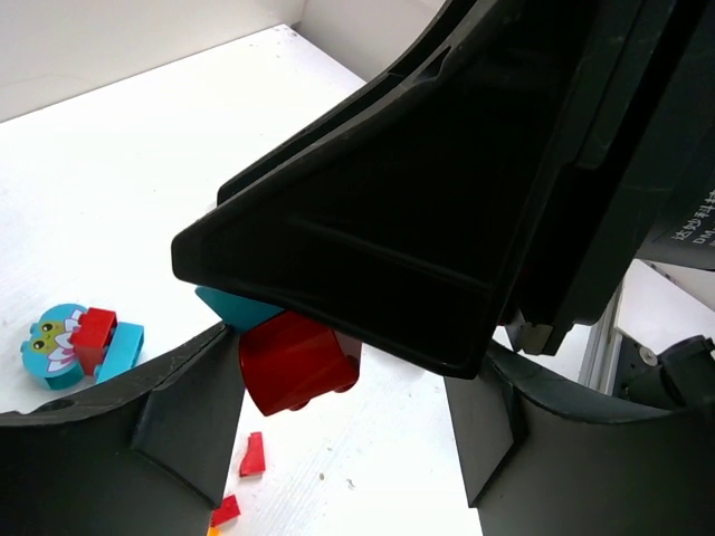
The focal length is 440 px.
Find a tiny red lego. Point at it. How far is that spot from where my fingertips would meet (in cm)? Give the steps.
Where the fingertips would meet: at (343, 321), depth ≈ 14.9 cm
Tiny red lego: at (254, 460), depth ≈ 11.4 cm
Forward = object depth - fingertip depth = 11.4 - 14.9 = -3.5 cm
Right of the fingertips ≈ -2.2 cm
Down from the fingertips ≈ 3.3 cm
Straight-line distance = √(forward² + right² + down²) = √((-3.5)² + (-2.2)² + 3.3²) = 5.3 cm
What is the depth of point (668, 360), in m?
0.49
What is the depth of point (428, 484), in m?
0.41
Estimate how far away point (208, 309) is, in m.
0.43
